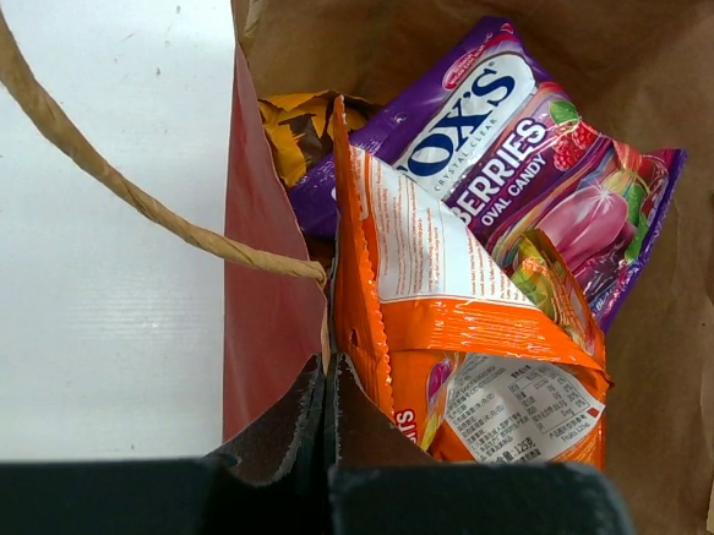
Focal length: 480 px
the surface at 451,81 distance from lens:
0.22 m.
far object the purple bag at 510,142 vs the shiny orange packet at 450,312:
The purple bag.
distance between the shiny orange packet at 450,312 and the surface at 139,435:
0.28 m.
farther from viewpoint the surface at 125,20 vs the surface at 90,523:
The surface at 125,20.
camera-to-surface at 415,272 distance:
0.14 m.
